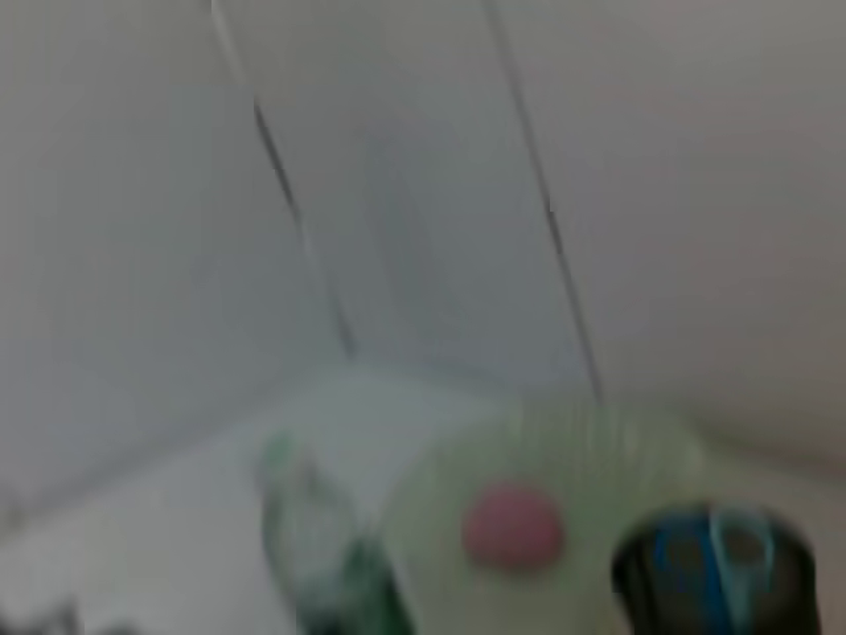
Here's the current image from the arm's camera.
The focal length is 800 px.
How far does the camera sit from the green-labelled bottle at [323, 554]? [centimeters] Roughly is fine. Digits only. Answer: 40
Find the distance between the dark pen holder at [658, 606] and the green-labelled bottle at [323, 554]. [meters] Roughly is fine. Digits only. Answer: 0.16
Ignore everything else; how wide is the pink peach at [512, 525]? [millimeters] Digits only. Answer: 64
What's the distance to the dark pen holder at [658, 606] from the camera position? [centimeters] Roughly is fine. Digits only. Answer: 33
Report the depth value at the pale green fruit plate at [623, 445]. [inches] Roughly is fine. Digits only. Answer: 23
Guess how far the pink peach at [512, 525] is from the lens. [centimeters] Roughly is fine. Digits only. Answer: 50
